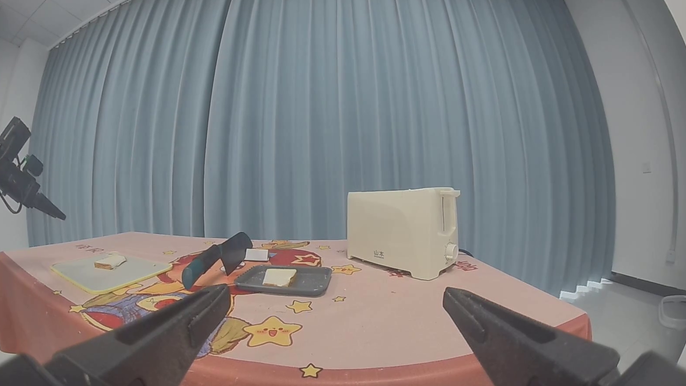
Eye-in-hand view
The width of the cream plastic toaster is 14.8 cm.
